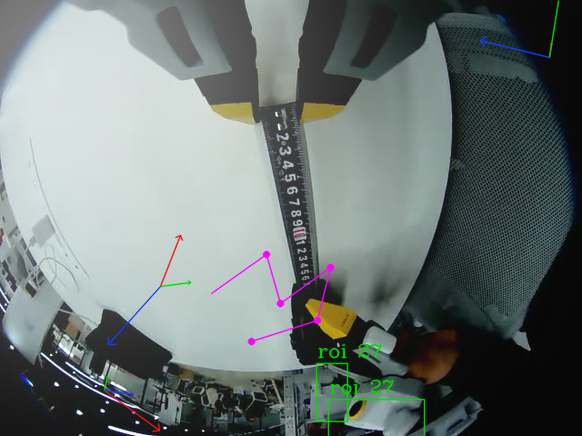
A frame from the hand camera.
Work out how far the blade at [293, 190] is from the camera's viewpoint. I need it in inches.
Roughly 5.3 inches
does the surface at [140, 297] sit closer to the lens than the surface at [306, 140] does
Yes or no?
No
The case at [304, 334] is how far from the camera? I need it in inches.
Roughly 6.5 inches
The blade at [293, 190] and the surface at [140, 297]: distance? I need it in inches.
Roughly 11.7 inches
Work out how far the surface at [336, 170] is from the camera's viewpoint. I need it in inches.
Roughly 5.7 inches
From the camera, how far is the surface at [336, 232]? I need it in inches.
Roughly 6.9 inches
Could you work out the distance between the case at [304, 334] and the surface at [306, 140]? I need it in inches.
Roughly 7.0 inches
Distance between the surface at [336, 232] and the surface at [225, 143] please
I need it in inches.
Roughly 4.8 inches
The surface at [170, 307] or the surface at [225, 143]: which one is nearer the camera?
The surface at [225, 143]
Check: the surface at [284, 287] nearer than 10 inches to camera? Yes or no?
Yes
